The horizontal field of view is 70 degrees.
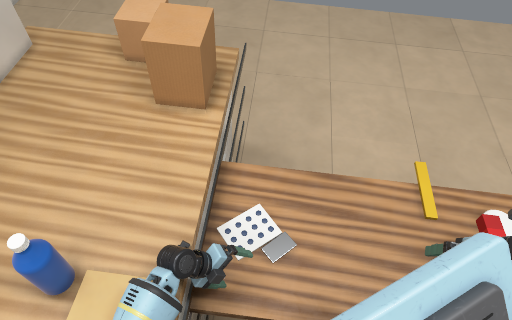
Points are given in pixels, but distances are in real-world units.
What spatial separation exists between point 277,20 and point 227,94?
2375mm

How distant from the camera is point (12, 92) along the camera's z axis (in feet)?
4.24

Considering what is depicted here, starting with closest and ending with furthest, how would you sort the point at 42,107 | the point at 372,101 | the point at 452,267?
the point at 452,267 → the point at 42,107 → the point at 372,101

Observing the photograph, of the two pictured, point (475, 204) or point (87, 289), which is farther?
point (475, 204)

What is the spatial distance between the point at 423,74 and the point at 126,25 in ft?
8.35

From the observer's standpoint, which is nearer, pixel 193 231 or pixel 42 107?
pixel 193 231

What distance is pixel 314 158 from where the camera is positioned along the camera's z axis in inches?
95.43

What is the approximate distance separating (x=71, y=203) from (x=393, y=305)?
90.6cm

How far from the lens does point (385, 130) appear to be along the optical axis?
2.61m

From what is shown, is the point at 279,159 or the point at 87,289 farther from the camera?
the point at 279,159

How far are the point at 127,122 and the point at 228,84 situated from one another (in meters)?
0.39

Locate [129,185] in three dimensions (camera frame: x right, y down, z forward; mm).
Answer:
(-374, 75, 1074)

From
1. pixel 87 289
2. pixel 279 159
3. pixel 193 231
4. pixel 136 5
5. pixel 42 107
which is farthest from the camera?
pixel 279 159

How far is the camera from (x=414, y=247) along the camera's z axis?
1.17 meters

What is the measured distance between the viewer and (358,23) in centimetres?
345.7

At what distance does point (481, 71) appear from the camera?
3.08 meters

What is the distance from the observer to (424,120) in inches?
105.94

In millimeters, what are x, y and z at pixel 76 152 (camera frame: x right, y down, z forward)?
(-564, -24, 1140)

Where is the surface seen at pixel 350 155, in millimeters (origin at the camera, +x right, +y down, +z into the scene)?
(639, -30, 2453)

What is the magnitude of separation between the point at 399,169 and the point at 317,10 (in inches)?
77.12

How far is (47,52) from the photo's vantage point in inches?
56.61

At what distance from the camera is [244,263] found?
3.637ft

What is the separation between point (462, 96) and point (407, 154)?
2.809 feet
